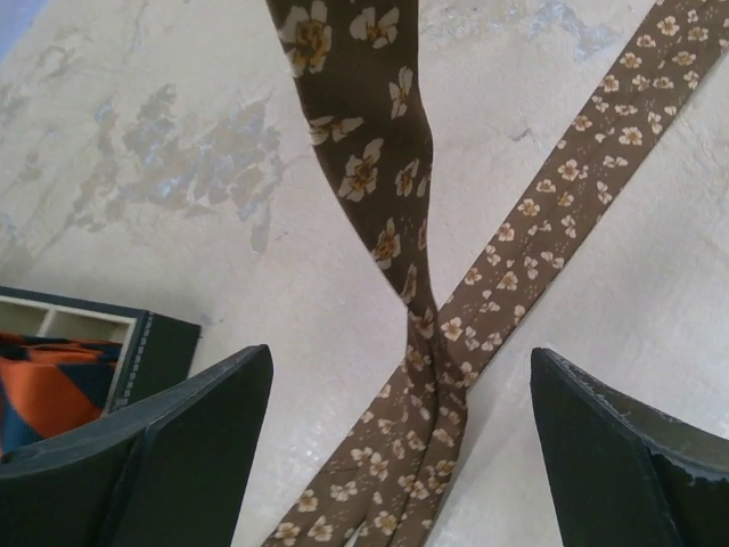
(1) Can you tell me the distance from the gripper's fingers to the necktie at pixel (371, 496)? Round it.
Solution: Roughly 6 in.
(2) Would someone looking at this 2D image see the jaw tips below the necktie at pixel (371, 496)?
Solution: No.
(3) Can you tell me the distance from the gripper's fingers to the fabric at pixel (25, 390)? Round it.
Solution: Roughly 8 in.
